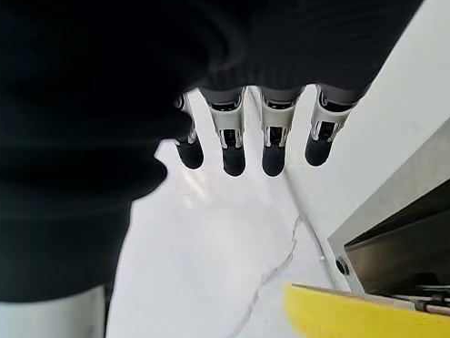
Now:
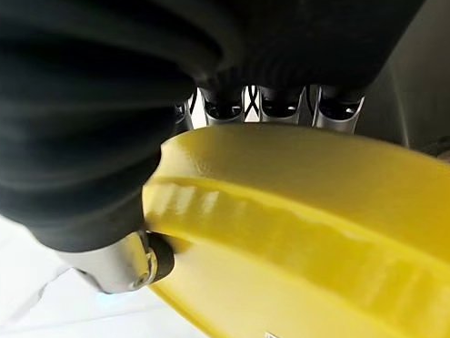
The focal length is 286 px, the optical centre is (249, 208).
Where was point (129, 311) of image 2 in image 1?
out of view
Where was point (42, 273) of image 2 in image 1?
out of view
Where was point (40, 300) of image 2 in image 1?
out of view
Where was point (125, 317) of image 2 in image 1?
out of view
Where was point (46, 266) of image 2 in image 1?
out of view
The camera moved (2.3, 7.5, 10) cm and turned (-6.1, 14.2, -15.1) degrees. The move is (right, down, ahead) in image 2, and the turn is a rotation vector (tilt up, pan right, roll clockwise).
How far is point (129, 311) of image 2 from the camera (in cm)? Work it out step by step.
Same point in image 1: out of view, so can't triangulate
Estimated depth: about 40.2 cm
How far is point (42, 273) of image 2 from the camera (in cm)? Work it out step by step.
Same point in image 1: out of view, so can't triangulate
Estimated depth: about 38.4 cm
